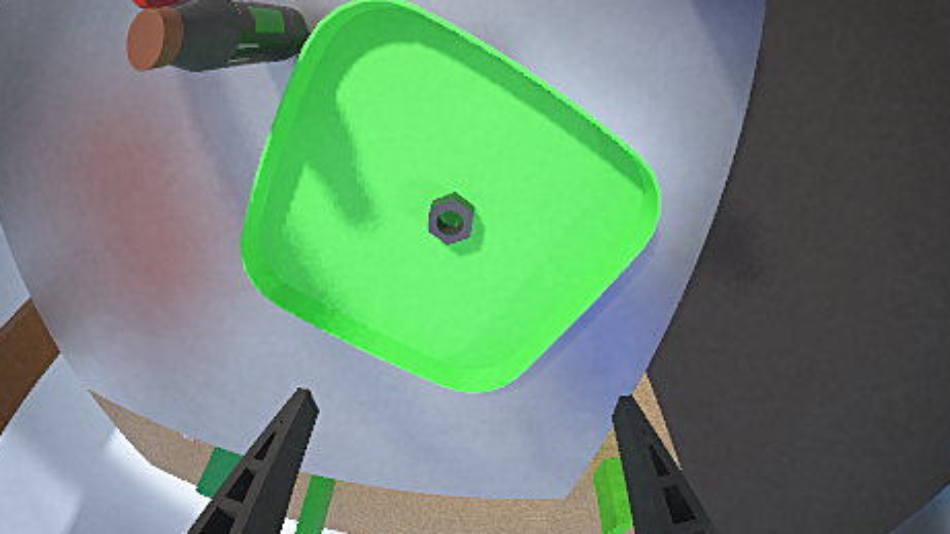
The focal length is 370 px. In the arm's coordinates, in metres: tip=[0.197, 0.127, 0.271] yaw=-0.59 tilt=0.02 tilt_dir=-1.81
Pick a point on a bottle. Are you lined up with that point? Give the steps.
Bottle: pixel (215, 36)
Where the gripper would land: (478, 189)
Gap right in the image ≈ -0.126 m
Gap up in the image ≈ 0.126 m
Image right, in the arm's axes = (cos(yaw), sin(yaw)) = (cos(-0.59), sin(-0.59)) = (0.831, -0.556)
Image up, in the arm's axes = (-sin(yaw), cos(yaw)) = (0.556, 0.831)
Move = gap right × image right + gap up × image up = -0.126 × (0.831, -0.556) + 0.126 × (0.556, 0.831) = (-0.035, 0.175) m
Goal = tip + move = (0.197, 0.127) + (-0.035, 0.175) = (0.162, 0.302) m
Length of the move = √((-0.035)² + 0.175²) = 0.178 m
Lined up (within 0.02 m)? 0.178 ≥ 0.02, so no
